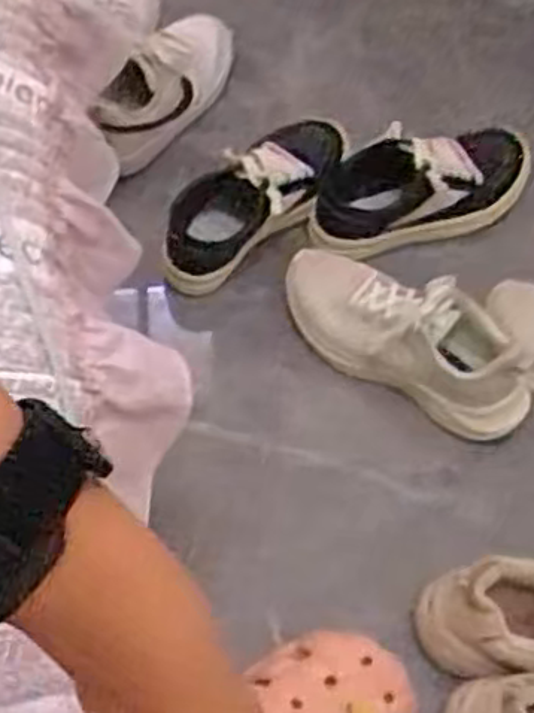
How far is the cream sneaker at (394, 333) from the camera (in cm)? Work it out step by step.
Edge pixels: (289, 264), (532, 400)
Actual size across the line of sight ~ 25.6 cm
Size in pixels = sqrt((532 - 289)**2 + (400 - 264)**2) = 278 px
Focal length ~ 1000 px
Depth = focal length * actual size / size in pixels = 1000 * 25.6 / 278 = 92.1 cm
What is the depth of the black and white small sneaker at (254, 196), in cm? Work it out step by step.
Edge pixels: (164, 267), (341, 127)
Actual size across the line of sight ~ 23.1 cm
Size in pixels = sqrt((341 - 164)**2 + (267 - 127)**2) = 226 px
Depth = focal length * actual size / size in pixels = 1000 * 23.1 / 226 = 102.2 cm
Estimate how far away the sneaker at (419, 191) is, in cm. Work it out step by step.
Edge pixels: (312, 207), (530, 154)
Actual size across the line of sight ~ 23.2 cm
Size in pixels = sqrt((530 - 312)**2 + (207 - 154)**2) = 224 px
Depth = focal length * actual size / size in pixels = 1000 * 23.2 / 224 = 103.6 cm
